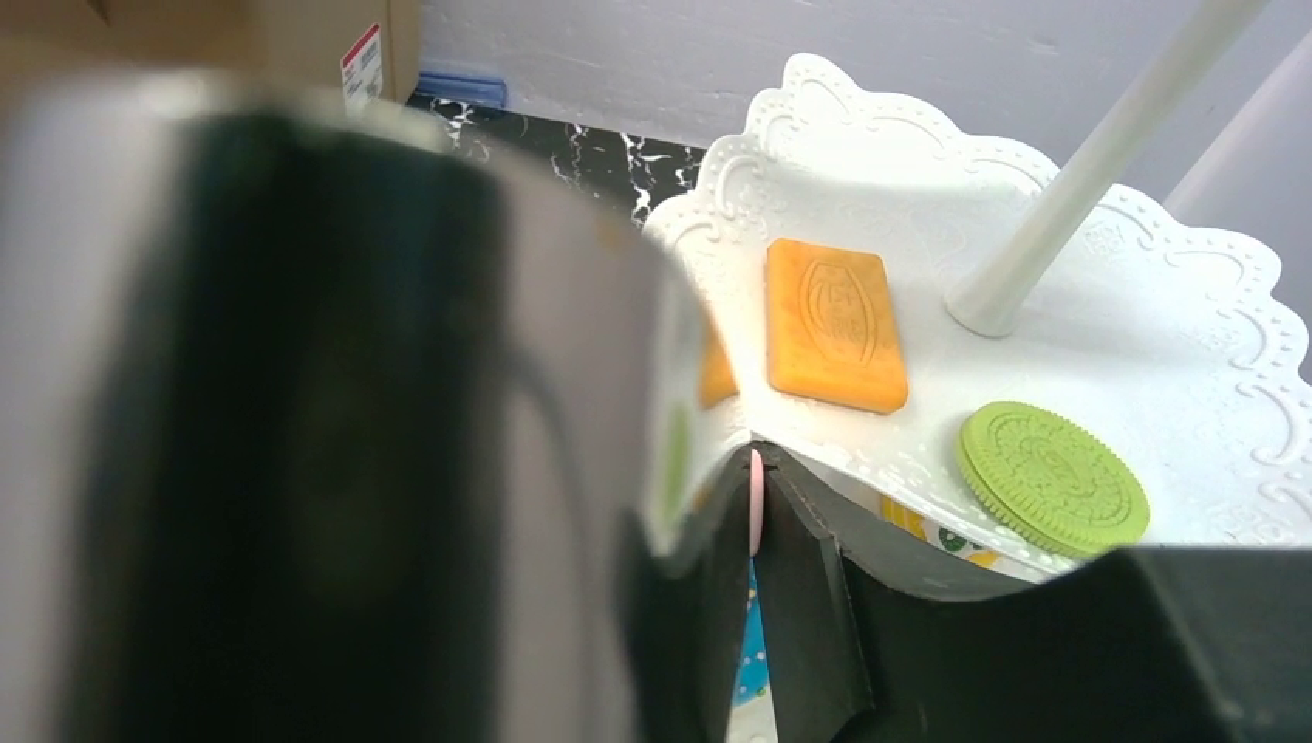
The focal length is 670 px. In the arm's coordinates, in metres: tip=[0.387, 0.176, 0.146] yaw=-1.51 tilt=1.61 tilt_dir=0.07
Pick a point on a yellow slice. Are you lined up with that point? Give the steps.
Yellow slice: pixel (831, 333)
Going straight down, the gripper lands at: (621, 457)
Offset right in the image ≈ 0.055 m
Offset up in the image ≈ 0.043 m
Image right, in the arm's axes = (cos(yaw), sin(yaw)) = (cos(-1.51), sin(-1.51)) = (0.061, -0.998)
Image up, in the arm's axes = (-sin(yaw), cos(yaw)) = (0.998, 0.061)
Move = offset right * image right + offset up * image up = 0.055 * (0.061, -0.998) + 0.043 * (0.998, 0.061) = (0.046, -0.052) m
New position = tip + move = (0.387, 0.176) + (0.046, -0.052) = (0.433, 0.124) m
Distance to move = sqrt(0.046^2 + (-0.052)^2) = 0.069 m
Lined up (within 0.02 m)? 0.069 >= 0.02, so no
